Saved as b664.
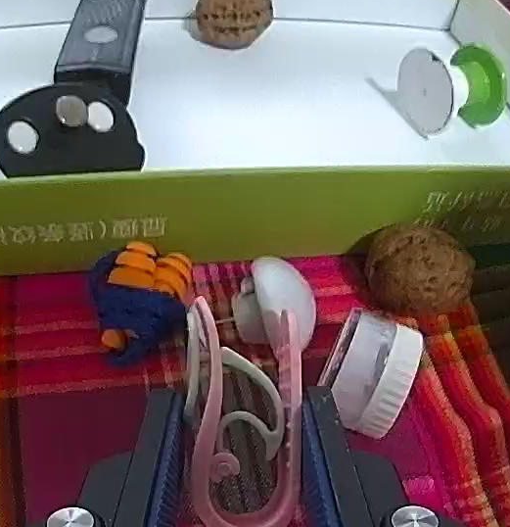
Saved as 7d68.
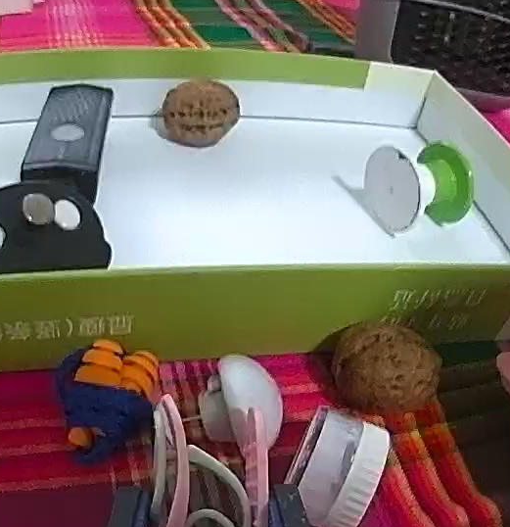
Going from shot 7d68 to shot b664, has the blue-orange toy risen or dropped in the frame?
Risen.
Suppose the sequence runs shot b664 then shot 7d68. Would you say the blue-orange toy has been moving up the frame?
No.
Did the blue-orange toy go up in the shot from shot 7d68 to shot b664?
Yes.
